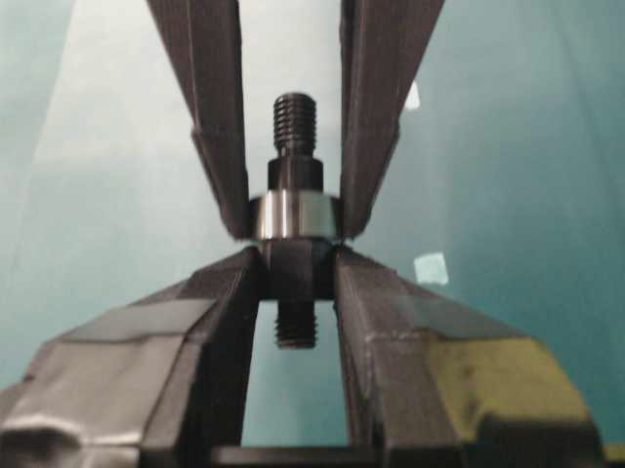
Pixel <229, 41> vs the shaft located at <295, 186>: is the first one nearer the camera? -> Yes.
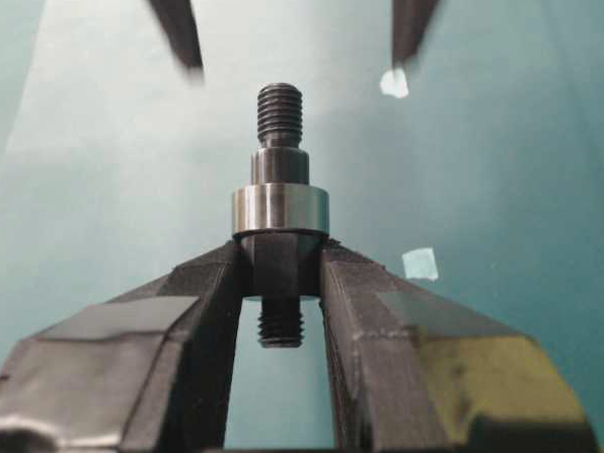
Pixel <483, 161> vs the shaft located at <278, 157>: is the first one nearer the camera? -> No.
